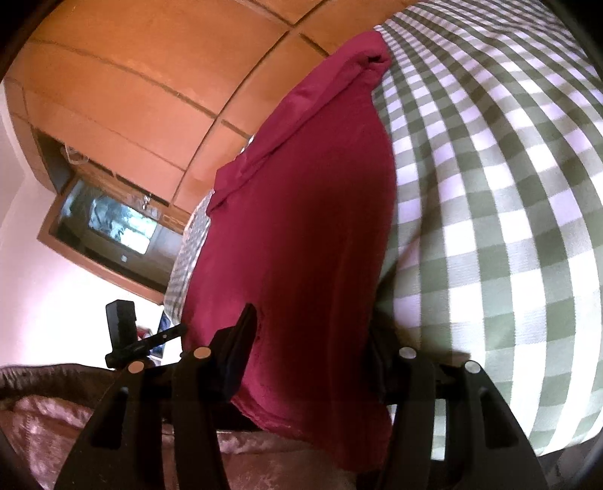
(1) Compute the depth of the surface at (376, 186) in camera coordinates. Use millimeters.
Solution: 145 mm
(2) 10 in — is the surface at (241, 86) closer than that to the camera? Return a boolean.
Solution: false
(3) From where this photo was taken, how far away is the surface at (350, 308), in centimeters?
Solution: 11.7 cm
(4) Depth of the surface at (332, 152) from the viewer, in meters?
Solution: 0.193 m
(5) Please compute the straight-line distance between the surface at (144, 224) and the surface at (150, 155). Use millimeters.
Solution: 1886 mm
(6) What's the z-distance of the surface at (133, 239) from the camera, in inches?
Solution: 90.9 in
